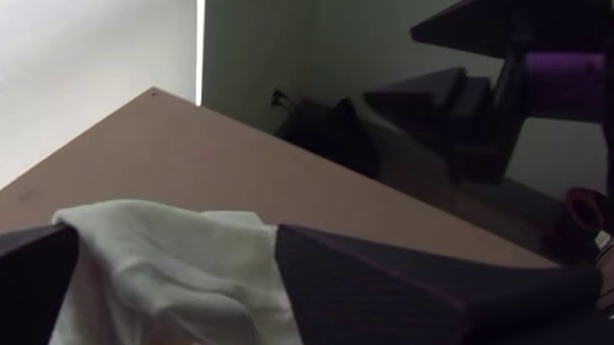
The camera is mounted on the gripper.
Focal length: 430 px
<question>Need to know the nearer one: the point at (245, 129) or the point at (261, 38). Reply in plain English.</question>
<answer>That's the point at (245, 129).</answer>
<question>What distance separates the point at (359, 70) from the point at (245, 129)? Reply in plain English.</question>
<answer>~1230 mm</answer>
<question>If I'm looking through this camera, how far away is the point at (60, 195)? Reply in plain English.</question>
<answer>497 mm from the camera.</answer>
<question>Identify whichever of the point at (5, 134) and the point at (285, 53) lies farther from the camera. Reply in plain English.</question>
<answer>The point at (285, 53).</answer>
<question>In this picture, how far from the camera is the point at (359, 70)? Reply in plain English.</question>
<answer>That's 1806 mm.</answer>
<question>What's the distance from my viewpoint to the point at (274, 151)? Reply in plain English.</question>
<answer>The camera is 648 mm from the point at (274, 151).</answer>
